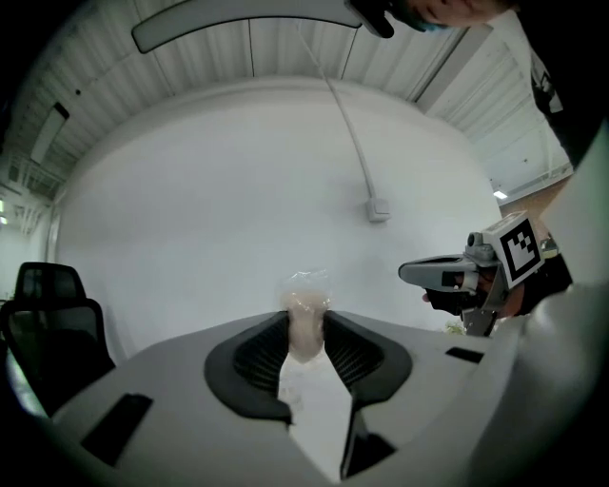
The camera depth at the surface at <181, 313> is 16.1 inches.
The 3D distance between the surface at <259, 205> and the surface at <306, 221> comes to 7.2 inches.
In this image, the depth of the surface at <306, 221> is roughly 20.0 inches.
The surface at <259, 205> has a depth from the camera of 19.7 inches.
The distance separating the surface at <426, 255> and the surface at <343, 138> is roughly 27.0 inches.
